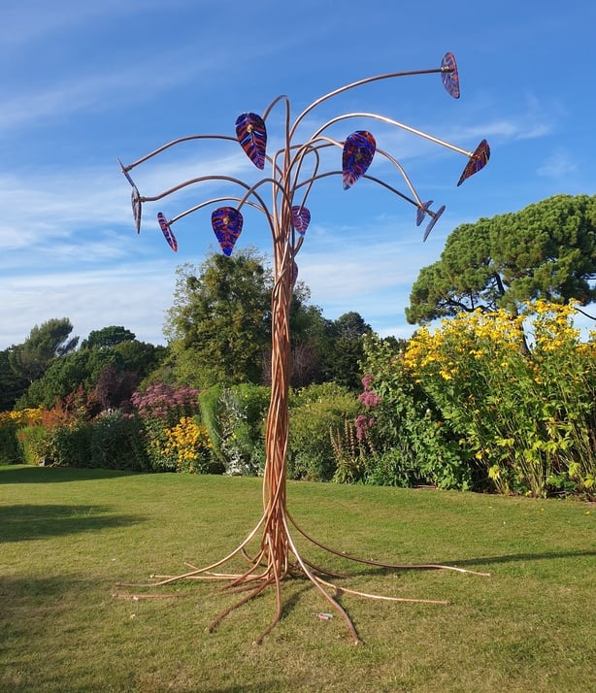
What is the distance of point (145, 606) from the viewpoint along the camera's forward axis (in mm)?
3480

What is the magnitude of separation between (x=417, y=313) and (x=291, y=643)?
2314 cm

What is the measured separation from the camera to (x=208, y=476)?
1038cm

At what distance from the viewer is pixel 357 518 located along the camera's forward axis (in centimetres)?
596

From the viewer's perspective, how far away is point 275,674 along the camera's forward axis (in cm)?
256

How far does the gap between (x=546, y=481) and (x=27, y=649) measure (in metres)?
5.36

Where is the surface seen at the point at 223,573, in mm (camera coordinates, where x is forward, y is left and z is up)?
(4090, 482, -1472)

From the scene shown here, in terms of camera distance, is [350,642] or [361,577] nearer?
[350,642]

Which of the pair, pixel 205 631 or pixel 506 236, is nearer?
pixel 205 631

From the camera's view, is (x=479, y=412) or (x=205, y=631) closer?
(x=205, y=631)

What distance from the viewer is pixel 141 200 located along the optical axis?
3422 millimetres

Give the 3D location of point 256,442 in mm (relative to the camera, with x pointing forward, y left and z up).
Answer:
(10289, 674, -1562)

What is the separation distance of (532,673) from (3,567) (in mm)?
3602

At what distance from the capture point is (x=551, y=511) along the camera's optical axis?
5.89 m

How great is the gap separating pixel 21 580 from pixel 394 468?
16.5 ft

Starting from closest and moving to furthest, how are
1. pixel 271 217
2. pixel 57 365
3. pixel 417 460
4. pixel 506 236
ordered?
pixel 271 217 → pixel 417 460 → pixel 506 236 → pixel 57 365

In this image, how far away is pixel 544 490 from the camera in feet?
21.9

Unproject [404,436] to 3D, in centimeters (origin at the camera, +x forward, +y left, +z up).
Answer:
(786, -133, -112)

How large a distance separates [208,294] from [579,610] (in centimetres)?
2072

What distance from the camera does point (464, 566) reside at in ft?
13.4

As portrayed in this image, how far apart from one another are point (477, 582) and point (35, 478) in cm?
973

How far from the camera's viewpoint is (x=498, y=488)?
23.5 ft

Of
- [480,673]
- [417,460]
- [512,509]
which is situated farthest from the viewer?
[417,460]
